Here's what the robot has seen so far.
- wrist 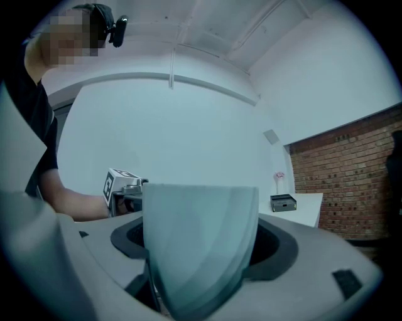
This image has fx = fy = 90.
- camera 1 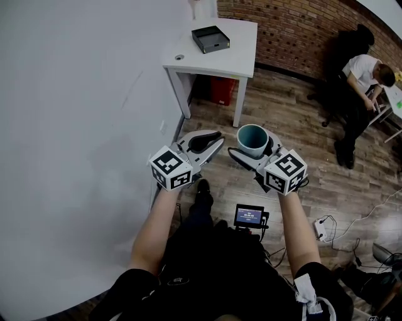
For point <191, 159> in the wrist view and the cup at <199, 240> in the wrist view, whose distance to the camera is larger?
point <191, 159> in the wrist view
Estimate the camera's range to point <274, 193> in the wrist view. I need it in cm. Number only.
103.9
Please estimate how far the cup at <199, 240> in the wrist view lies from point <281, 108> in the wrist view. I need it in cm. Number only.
166.7
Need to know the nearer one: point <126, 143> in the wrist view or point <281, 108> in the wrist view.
point <126, 143> in the wrist view
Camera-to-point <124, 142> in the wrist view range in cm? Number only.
56.5
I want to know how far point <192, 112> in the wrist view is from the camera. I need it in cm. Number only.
80.3
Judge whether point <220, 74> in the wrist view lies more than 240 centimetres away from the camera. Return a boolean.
False
